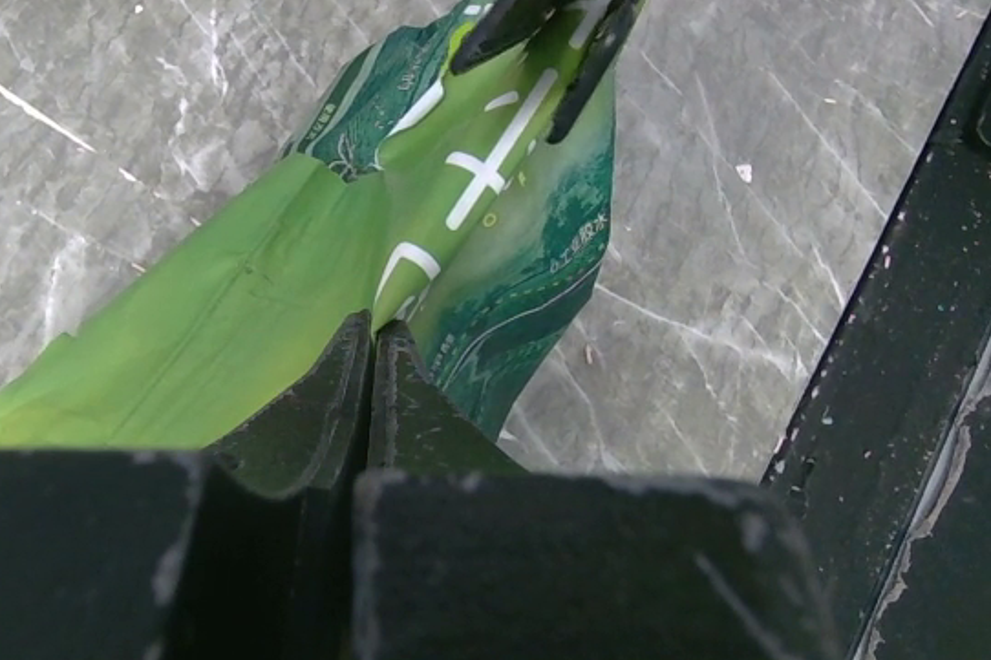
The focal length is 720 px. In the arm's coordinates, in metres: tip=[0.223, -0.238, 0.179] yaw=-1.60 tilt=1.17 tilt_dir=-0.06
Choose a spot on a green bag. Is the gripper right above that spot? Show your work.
Green bag: pixel (421, 207)
Where the gripper would land: (380, 334)
Gap right in the image ≈ 0.007 m
Gap up in the image ≈ 0.022 m
Image right, in the arm's axes = (cos(yaw), sin(yaw)) = (cos(-1.60), sin(-1.60)) = (-0.029, -1.000)
Image up, in the arm's axes = (-sin(yaw), cos(yaw)) = (1.000, -0.029)
Move = gap right × image right + gap up × image up = 0.007 × (-0.029, -1.000) + 0.022 × (1.000, -0.029) = (0.022, -0.008) m
New position = tip + move = (0.223, -0.238) + (0.022, -0.008) = (0.245, -0.246) m
Length of the move = √(0.022² + (-0.008)²) = 0.023 m
Lined up (within 0.02 m)? 0.023 ≥ 0.02, so no
